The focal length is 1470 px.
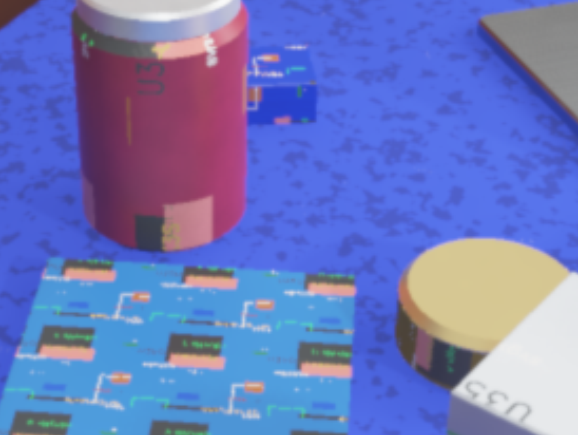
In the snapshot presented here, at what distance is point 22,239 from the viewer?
2.487 feet

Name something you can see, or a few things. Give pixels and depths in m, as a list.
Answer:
- can (467,303): 0.666 m
- jar (161,98): 0.693 m

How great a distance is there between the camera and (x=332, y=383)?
25.67 inches

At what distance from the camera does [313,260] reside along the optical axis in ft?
2.457

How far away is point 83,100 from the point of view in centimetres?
71.6

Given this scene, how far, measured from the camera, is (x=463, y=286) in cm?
67.6
